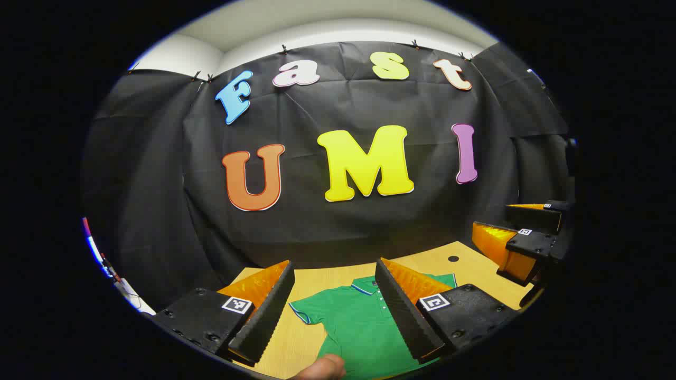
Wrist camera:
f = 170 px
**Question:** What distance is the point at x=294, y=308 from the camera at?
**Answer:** In camera coordinates, the point at x=294, y=308 has a depth of 40.1 cm.

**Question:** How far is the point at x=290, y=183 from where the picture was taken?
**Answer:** The distance between the lens and the point at x=290, y=183 is 62.5 cm.

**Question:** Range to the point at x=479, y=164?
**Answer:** Relative to the camera, the point at x=479, y=164 sits at a depth of 59.2 cm.

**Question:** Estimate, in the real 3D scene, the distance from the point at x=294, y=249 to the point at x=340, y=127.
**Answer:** A string stretched from the point at x=294, y=249 to the point at x=340, y=127 would measure 58.2 cm.

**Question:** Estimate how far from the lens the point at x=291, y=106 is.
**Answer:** Along the camera's viewing axis, the point at x=291, y=106 is 60.7 cm out.

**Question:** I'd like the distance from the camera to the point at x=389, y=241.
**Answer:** The distance between the lens and the point at x=389, y=241 is 64.6 cm.

